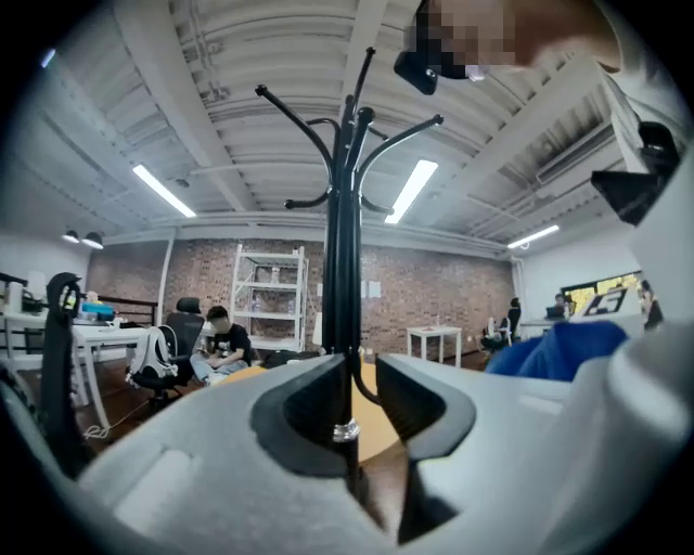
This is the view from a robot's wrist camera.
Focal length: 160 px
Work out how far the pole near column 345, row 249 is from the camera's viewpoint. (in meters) 0.21 metres.
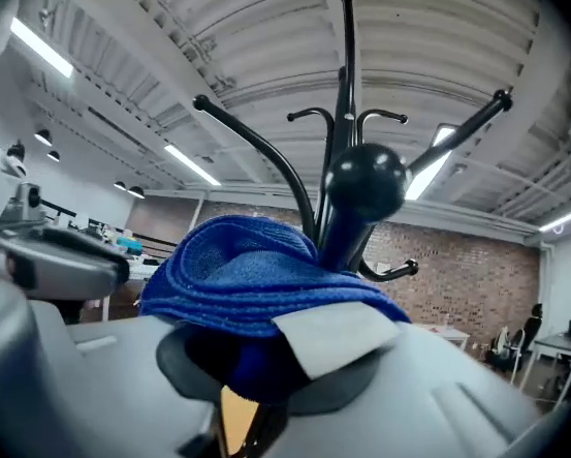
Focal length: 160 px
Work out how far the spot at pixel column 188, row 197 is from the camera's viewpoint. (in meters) 3.73 metres.
